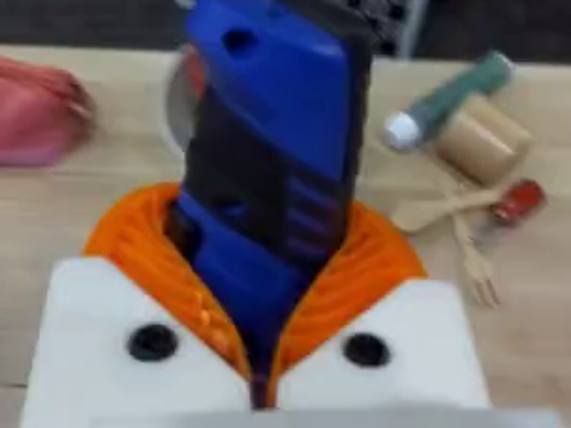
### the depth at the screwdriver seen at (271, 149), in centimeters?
16.3

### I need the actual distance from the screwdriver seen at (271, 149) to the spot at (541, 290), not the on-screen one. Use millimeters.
467

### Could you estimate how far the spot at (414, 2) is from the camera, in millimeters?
1441

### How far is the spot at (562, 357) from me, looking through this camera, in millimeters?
554

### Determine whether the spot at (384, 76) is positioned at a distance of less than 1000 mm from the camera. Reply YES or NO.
YES

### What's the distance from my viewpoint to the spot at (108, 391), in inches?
5.1

